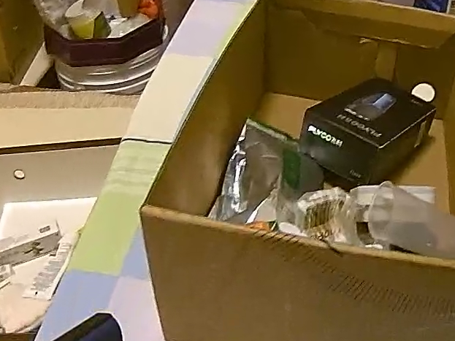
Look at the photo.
Which side edge of the image, left or right, would the dark tray @ 17,243 reach if pushed sideways along the longest route out? right
In a top-bottom mirrored copy of this photo, which side shows the black product box @ 368,133, left or right? right
